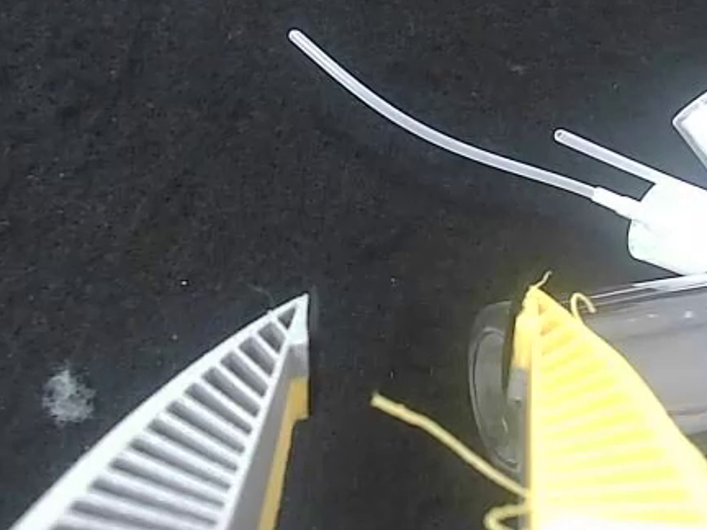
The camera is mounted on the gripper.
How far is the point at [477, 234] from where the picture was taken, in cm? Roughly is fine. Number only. 20
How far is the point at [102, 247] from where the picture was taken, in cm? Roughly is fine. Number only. 19
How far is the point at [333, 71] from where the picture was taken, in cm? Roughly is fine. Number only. 21
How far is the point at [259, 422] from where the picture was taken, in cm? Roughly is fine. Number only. 11
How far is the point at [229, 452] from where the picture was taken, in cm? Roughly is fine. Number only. 10
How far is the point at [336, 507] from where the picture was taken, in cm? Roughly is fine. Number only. 18
